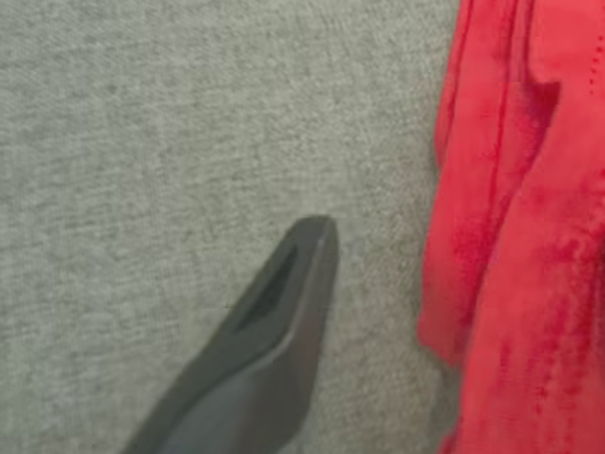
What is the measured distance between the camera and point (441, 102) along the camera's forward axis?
0.408ft

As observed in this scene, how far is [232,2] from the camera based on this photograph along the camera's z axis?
0.442 feet

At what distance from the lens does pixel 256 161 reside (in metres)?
0.12

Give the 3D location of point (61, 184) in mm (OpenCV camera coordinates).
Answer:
(-39, -7, 123)

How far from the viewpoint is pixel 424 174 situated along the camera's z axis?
12.2 centimetres

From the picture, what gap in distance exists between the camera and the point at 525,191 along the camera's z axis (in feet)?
0.36

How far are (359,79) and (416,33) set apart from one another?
1.6 cm

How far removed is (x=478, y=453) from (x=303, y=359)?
0.120 ft

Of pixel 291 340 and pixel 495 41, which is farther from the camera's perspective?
pixel 495 41

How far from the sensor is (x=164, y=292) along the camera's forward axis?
0.383 feet

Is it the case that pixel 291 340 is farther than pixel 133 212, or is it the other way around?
pixel 133 212

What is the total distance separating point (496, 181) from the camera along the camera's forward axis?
11.6 centimetres

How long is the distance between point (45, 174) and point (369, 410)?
66 millimetres

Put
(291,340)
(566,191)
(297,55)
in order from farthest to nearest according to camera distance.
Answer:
(297,55)
(566,191)
(291,340)

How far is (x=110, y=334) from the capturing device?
115 mm

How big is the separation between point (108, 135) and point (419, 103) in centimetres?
5.4

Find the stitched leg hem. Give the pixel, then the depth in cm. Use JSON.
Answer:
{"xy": [540, 146], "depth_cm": 11.4}

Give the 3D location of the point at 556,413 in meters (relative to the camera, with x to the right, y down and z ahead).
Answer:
(0.039, 0.029, 0.101)
